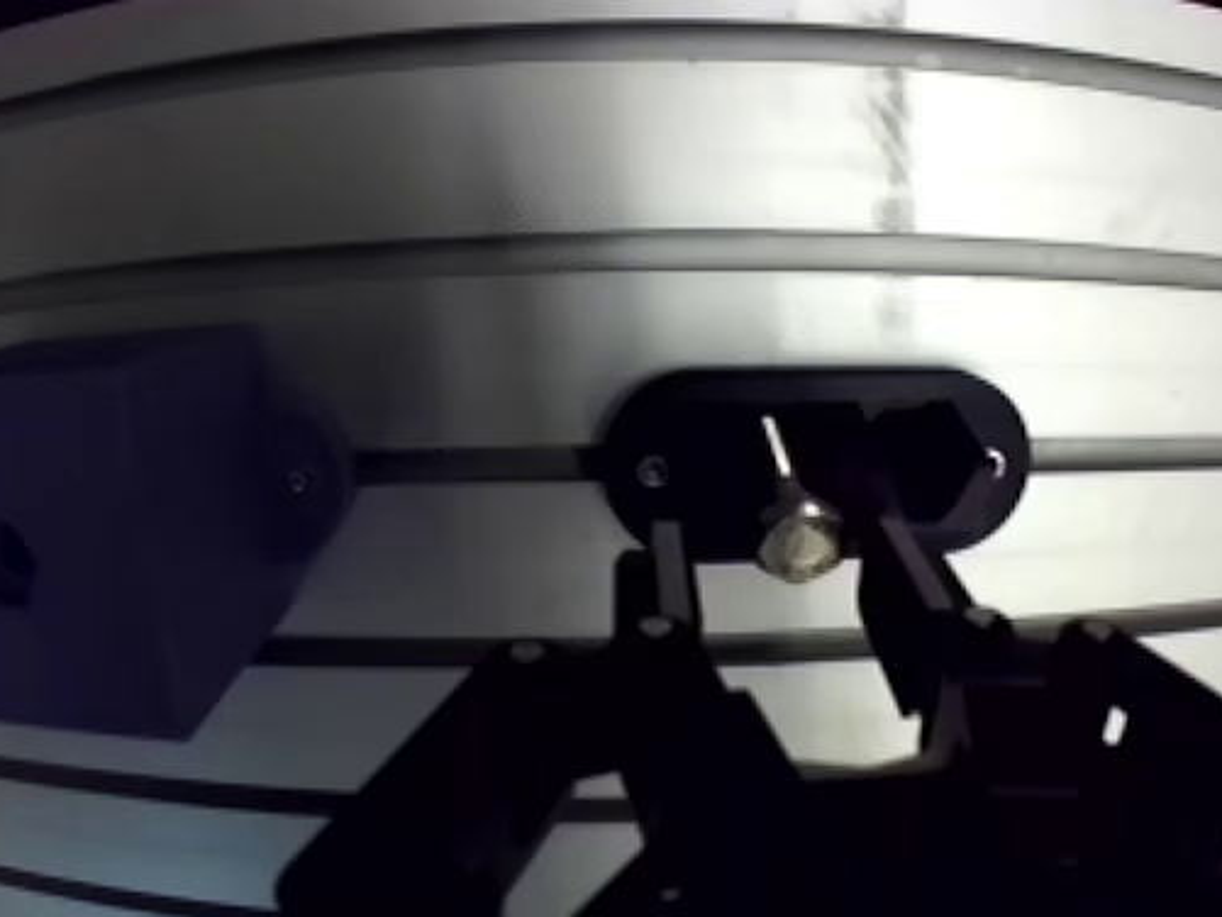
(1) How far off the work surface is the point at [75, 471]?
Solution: Relative to the work surface, the height of the point at [75, 471] is 2.8 inches.
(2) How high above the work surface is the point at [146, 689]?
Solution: The point at [146, 689] is 2.8 inches above the work surface.
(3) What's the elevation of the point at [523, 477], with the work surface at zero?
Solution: Measured up from the work surface, the point at [523, 477] is at 0.0 inches.
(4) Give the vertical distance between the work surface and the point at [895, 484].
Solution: Relative to the work surface, the height of the point at [895, 484] is 0.7 inches.
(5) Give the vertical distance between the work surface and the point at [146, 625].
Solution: Relative to the work surface, the height of the point at [146, 625] is 2.8 inches.
